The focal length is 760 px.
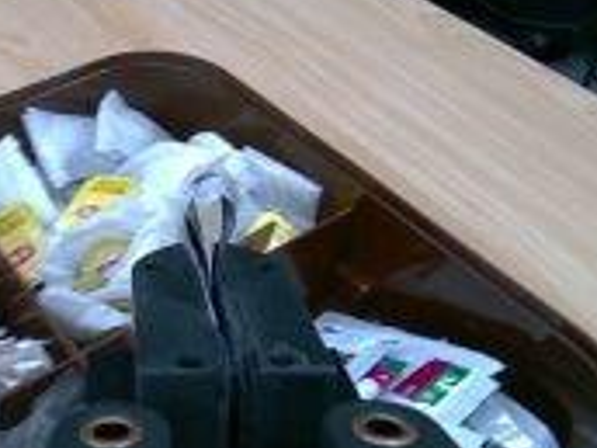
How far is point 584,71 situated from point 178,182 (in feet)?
5.24

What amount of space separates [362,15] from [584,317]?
9.73 inches

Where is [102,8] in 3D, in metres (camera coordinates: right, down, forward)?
(-0.126, -0.139, 0.477)

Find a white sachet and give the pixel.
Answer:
(209,217)

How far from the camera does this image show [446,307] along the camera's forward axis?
0.931 feet

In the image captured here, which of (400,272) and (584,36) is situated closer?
(400,272)

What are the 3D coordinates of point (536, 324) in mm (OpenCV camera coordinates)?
(73, 32, 259)

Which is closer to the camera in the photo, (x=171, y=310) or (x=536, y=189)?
(x=171, y=310)

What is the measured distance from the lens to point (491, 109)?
44.4 cm

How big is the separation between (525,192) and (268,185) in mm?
148

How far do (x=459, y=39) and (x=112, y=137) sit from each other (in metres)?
0.26

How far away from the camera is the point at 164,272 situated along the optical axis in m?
0.10

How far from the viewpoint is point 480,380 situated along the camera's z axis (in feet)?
0.82

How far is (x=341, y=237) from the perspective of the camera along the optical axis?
11.71 inches

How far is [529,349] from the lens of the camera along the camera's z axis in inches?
10.37

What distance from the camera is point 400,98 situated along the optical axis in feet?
1.45

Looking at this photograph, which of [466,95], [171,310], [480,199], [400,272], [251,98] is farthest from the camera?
[466,95]

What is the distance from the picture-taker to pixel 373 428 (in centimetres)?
7.6
